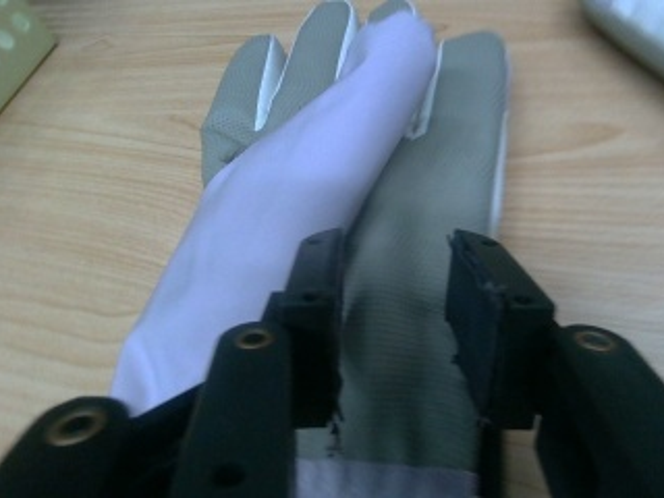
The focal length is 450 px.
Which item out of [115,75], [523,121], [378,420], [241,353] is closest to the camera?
[241,353]

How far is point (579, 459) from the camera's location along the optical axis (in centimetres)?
6.0

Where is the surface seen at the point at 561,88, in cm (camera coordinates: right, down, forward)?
(9.0, -6.3, 17.2)

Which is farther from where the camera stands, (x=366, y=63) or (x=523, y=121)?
(x=523, y=121)

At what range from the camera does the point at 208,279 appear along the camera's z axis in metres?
0.100

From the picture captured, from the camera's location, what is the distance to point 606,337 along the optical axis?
0.223ft

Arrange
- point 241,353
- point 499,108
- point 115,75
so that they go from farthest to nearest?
point 115,75, point 499,108, point 241,353

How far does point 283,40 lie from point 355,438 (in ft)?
0.667

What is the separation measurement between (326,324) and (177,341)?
4.2 centimetres

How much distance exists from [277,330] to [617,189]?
0.131 meters

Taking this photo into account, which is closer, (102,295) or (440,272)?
(440,272)

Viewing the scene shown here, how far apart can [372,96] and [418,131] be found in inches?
2.01

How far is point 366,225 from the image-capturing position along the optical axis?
111 millimetres

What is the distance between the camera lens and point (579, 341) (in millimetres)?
67

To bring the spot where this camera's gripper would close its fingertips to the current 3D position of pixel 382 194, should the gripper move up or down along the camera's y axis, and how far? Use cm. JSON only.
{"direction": "up", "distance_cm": 2.1}

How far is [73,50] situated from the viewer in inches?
10.71

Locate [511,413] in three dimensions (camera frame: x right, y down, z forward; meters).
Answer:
(0.030, 0.028, 0.074)

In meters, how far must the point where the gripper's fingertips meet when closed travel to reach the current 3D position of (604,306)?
0.068

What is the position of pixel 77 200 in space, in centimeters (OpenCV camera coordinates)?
(-11.2, -2.2, 20.4)

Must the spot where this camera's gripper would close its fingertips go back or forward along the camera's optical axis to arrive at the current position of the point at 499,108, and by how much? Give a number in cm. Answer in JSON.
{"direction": "forward", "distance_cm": 3.2}

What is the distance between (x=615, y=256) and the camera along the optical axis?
134mm

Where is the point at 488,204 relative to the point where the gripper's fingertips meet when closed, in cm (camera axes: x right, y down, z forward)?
(2.7, -1.8, 0.4)

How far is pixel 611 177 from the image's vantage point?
0.148 metres

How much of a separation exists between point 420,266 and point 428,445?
0.127 ft

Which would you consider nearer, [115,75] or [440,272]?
[440,272]

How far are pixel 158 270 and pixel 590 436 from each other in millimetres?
155

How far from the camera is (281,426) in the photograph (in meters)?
0.053
